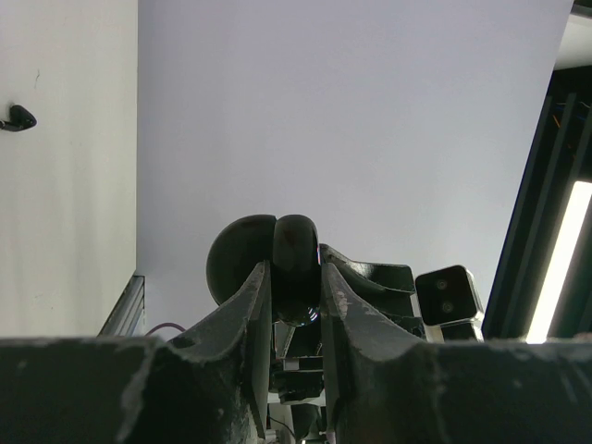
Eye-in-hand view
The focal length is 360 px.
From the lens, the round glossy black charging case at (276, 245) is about 14 cm away.
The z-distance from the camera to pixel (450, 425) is 4 cm.
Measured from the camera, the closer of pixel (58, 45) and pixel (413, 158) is pixel (58, 45).
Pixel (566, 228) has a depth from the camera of 210 cm.
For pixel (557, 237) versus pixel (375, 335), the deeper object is pixel (557, 237).
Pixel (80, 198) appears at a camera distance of 39 cm.
